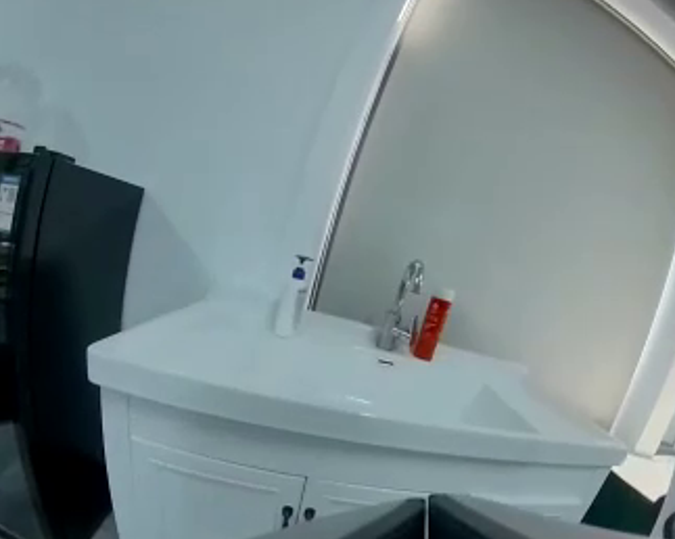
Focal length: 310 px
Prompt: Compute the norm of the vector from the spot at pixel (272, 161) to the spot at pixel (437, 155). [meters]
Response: 0.534 meters

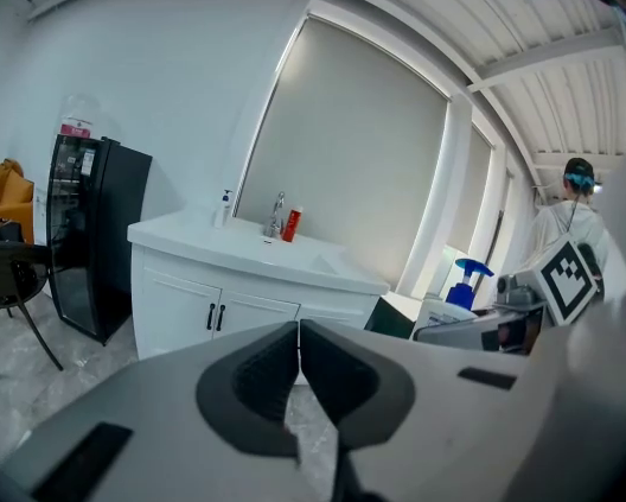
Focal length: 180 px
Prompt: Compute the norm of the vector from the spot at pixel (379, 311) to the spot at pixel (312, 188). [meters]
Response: 0.911 meters

